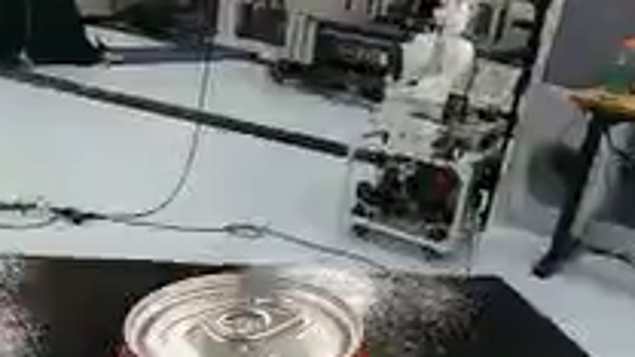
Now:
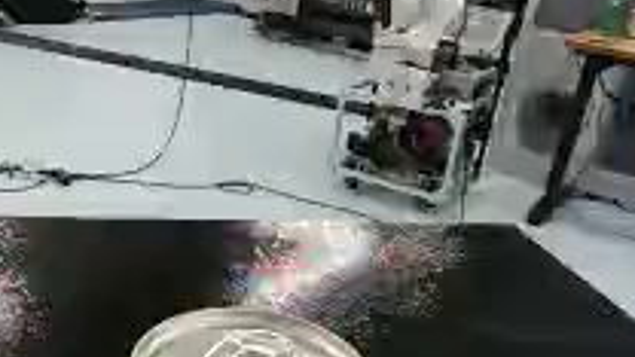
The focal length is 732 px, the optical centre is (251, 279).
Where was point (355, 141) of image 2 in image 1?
[364, 189]
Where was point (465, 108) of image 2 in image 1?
[473, 160]
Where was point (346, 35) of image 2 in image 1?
[359, 84]
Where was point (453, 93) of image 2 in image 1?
[462, 144]
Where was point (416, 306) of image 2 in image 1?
[412, 353]
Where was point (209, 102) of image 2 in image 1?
[222, 146]
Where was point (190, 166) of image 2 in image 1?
[201, 208]
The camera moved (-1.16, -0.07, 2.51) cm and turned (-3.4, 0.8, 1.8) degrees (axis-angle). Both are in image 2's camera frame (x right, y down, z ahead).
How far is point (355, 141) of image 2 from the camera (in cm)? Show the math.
In image 1: (364, 189)
Lens distortion: small
Without the rotation = (364, 189) rotated by (3.4, -0.8, -1.8) degrees = (351, 141)
Parallax in x = 351 - 355 = -4 px, too small to triangulate
Depth: about 309.9 cm
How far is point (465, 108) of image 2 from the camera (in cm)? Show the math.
In image 1: (473, 160)
Lens distortion: small
Without the rotation = (473, 160) rotated by (3.4, -0.8, -1.8) degrees = (460, 109)
Parallax in x = 460 - 465 = -5 px, too small to triangulate
Depth: about 287.9 cm
